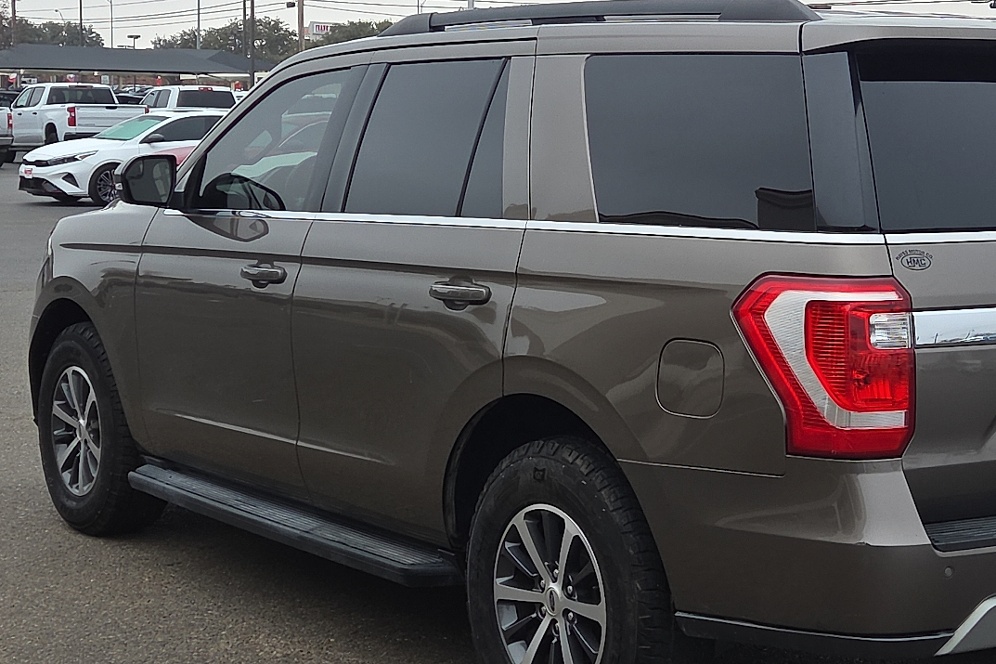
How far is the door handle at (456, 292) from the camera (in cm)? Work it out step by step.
Endpoints: (428, 291), (490, 297)
Actual span ≈ 16.2 cm
Span in the image = √((490 − 428)² + (297 − 291)²) = 62 px
Focal length ≈ 1800 px
Distance from the camera = focal length × actual span / span in the image = 1800 × 16.2 / 62 = 470.3 cm
